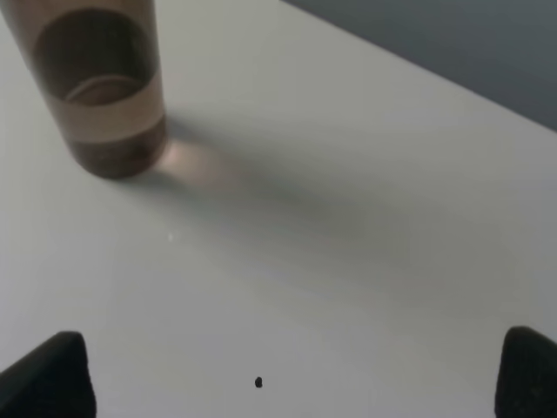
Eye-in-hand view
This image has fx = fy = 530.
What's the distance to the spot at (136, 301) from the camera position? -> 32.0 cm
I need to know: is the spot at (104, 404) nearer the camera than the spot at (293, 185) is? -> yes
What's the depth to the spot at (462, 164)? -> 41.3 cm
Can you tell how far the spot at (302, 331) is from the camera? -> 33.0 cm
